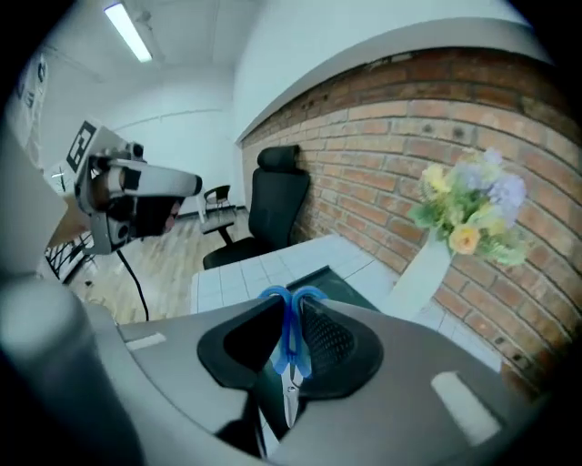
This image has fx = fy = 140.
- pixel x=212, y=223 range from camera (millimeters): 2361
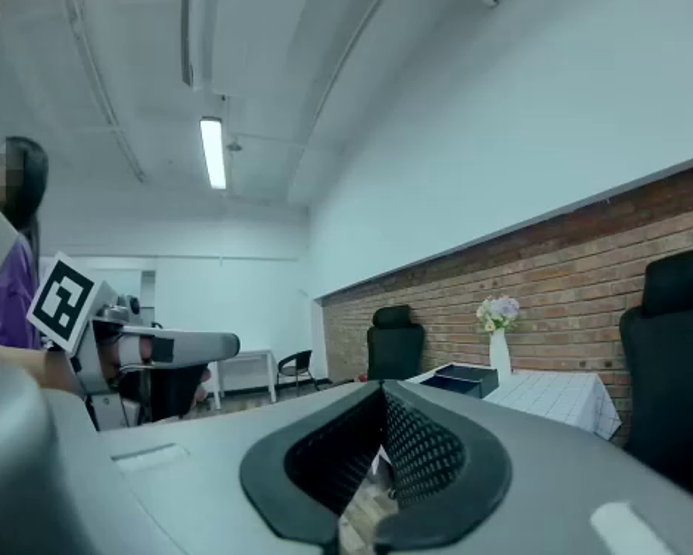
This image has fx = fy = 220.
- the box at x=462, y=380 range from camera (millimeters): 751
